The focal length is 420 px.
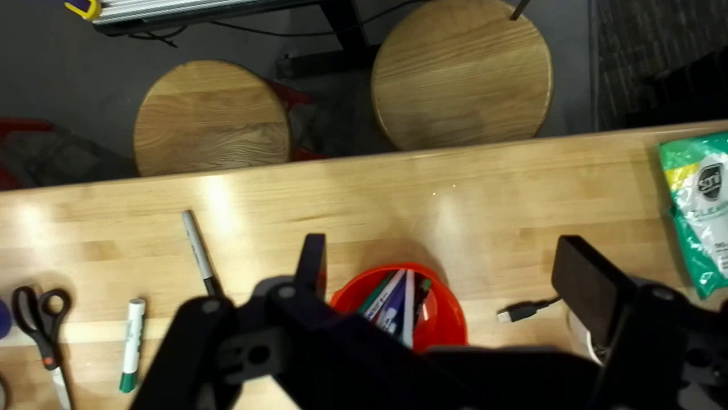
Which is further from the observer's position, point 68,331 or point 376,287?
point 68,331

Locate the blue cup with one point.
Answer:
(3,319)

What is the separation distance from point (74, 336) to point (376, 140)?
108.5 centimetres

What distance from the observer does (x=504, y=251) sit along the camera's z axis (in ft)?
1.561

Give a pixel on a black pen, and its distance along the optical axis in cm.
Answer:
(200, 251), 50.4 cm

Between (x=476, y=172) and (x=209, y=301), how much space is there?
16.09 inches

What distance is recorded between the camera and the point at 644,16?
4.399ft

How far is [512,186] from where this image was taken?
47.0 centimetres

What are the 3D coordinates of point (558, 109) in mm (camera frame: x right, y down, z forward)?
(646, -321, 1393)

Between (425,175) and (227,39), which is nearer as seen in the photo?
(425,175)

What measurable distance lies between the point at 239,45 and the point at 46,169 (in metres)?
0.911

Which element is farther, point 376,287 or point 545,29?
point 545,29

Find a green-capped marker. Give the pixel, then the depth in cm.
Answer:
[132,344], 51.4 cm

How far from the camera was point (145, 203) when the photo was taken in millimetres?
519

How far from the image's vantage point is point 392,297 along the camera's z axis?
458 millimetres

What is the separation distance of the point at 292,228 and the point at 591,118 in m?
1.256

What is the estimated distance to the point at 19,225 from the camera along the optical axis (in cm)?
53.9

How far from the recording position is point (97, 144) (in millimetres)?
1595

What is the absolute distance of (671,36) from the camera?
4.383ft

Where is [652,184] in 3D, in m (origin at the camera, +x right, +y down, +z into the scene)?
(0.312, -0.022, 0.453)
